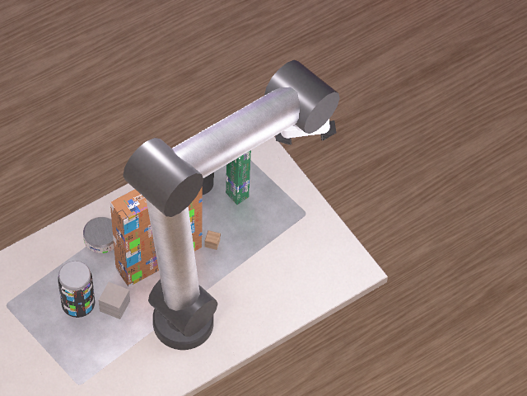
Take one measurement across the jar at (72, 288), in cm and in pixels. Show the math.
Actual size ≈ 7.5 cm
Edges: (59, 291), (92, 286)
Apparent size = √((92 − 59)² + (291 − 286)²) = 33 px
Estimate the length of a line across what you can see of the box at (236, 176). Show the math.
Actual size ≈ 5.4 cm
Edges: (227, 176), (249, 177)
Apparent size = √((249 − 227)² + (177 − 176)²) = 22 px
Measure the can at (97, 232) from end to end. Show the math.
Actual size ≈ 8.7 cm
Edges: (96, 217), (99, 252)
Apparent size = √((99 − 96)² + (252 − 217)²) = 35 px
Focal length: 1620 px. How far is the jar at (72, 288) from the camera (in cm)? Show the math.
Distance from the camera = focal length × actual size ÷ apparent size = 1620 × 7.5 ÷ 33 = 368.2 cm
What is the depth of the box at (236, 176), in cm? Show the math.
Distance from the camera = focal length × actual size ÷ apparent size = 1620 × 5.4 ÷ 22 = 397.6 cm
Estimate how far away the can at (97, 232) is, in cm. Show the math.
Distance from the camera = focal length × actual size ÷ apparent size = 1620 × 8.7 ÷ 35 = 402.7 cm
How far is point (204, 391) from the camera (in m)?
4.54
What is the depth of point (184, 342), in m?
3.66
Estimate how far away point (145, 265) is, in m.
3.74
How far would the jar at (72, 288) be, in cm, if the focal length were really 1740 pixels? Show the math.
Distance from the camera = focal length × actual size ÷ apparent size = 1740 × 7.5 ÷ 33 = 395.5 cm
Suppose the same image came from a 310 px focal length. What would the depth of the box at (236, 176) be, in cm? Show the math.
Distance from the camera = focal length × actual size ÷ apparent size = 310 × 5.4 ÷ 22 = 76.1 cm
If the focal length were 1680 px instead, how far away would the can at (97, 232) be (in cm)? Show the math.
Distance from the camera = focal length × actual size ÷ apparent size = 1680 × 8.7 ÷ 35 = 417.6 cm
